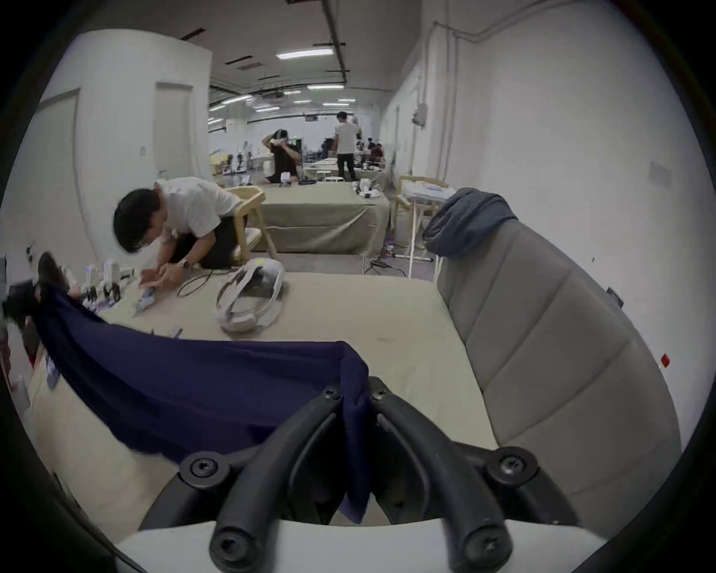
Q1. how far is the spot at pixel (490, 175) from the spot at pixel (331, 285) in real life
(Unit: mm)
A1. About 2658 mm

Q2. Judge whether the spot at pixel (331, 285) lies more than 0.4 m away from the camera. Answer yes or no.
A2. Yes

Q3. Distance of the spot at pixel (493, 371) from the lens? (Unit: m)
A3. About 0.398 m

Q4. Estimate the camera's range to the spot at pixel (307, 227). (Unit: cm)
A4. About 176.7 cm

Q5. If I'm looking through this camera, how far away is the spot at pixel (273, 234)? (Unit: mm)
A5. About 1771 mm

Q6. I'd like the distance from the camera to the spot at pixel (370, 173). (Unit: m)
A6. About 4.419 m

